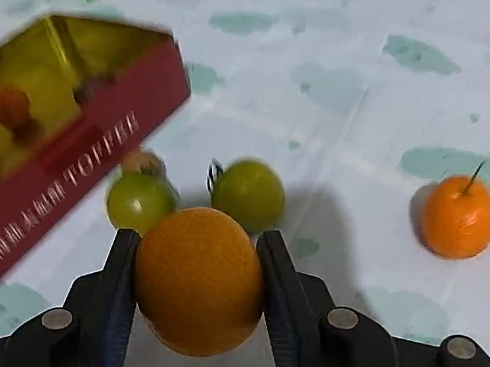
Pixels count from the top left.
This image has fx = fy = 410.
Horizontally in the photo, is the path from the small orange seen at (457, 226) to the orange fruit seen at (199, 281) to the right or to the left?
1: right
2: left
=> 2
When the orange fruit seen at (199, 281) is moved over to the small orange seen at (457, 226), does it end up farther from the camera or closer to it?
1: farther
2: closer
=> 1
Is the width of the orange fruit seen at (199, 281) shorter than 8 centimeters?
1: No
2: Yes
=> 2
